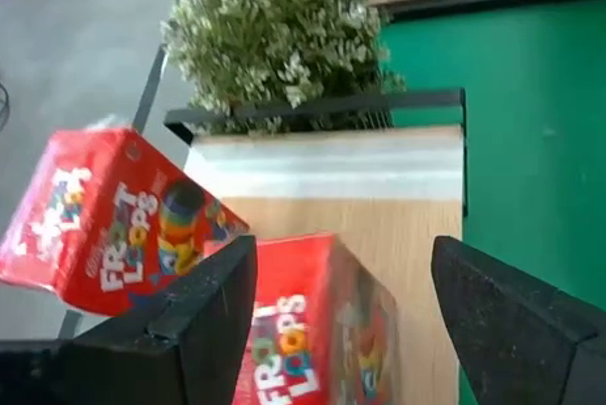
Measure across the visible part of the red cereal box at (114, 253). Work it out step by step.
Physical size ≈ 7.3 cm
Edge pixels: (87, 311), (162, 155)
Size in pixels = √((162 − 87)² + (311 − 155)²) = 173 px
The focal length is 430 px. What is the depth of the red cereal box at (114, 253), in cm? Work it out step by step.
Depth = focal length × physical size ÷ size in pixels = 430 × 7.3 ÷ 173 = 18.1 cm
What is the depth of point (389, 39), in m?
0.489
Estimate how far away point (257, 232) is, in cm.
27.2
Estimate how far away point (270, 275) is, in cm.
12.2
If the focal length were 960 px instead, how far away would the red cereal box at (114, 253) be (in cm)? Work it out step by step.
Depth = focal length × physical size ÷ size in pixels = 960 × 7.3 ÷ 173 = 40.5 cm
